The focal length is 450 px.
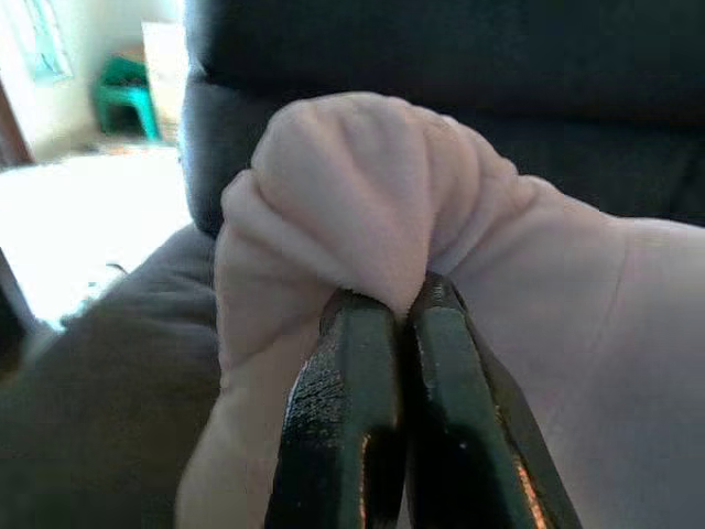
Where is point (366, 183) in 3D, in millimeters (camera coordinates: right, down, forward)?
(2, -16, 91)

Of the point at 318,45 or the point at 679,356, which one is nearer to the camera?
the point at 679,356

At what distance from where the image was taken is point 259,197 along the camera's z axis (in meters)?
0.105

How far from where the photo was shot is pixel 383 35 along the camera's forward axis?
436mm

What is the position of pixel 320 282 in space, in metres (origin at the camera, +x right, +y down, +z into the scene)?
(-0.008, 0.004, 0.093)

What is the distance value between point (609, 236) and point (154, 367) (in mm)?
353

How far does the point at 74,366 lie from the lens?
356mm

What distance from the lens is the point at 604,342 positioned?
10.5 centimetres

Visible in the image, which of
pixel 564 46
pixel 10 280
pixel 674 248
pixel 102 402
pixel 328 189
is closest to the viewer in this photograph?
pixel 328 189

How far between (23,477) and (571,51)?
548 mm

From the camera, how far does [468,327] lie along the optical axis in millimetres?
71

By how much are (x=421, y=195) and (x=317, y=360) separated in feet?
0.142

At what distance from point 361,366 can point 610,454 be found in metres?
0.071

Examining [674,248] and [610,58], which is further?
[610,58]

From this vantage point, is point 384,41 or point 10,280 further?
point 10,280

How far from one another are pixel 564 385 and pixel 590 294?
0.91 inches

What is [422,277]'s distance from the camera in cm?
8.4

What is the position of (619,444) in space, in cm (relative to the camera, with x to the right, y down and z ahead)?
(5.8, 4.0, 9.8)

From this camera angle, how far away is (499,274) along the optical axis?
112 millimetres

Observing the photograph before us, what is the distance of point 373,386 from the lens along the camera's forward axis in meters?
0.061

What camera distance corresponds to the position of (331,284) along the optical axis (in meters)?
0.090

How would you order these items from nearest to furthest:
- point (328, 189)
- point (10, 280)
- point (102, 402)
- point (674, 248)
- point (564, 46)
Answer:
point (328, 189) < point (674, 248) < point (102, 402) < point (564, 46) < point (10, 280)

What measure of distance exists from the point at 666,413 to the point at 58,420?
358 mm
